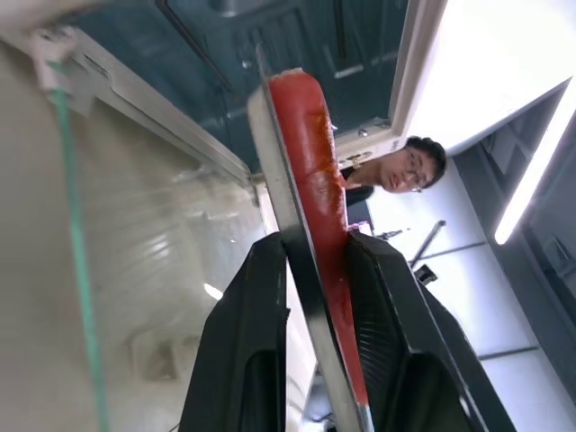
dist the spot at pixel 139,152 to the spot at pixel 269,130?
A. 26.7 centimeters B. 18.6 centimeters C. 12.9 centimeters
C

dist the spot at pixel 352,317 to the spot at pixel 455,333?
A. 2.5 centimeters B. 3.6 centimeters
B

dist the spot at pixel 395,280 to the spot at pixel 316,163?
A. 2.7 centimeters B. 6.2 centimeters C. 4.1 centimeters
C

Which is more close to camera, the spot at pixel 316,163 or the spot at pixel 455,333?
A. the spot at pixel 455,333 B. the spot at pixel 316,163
A

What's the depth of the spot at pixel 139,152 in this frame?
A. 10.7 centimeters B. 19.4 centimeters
B

